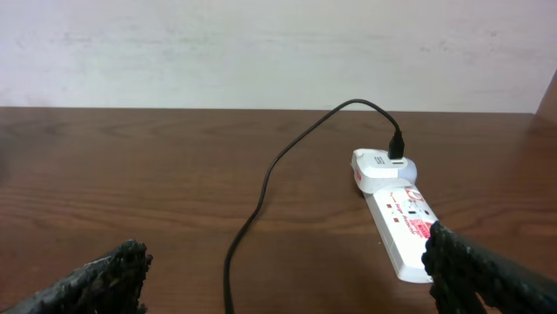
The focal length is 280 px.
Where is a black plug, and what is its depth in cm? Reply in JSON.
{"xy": [397, 142], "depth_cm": 34.0}
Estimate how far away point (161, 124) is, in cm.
56.0
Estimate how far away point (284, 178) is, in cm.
41.2
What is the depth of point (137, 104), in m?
0.62
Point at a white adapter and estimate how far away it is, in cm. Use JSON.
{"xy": [405, 218], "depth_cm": 30.7}
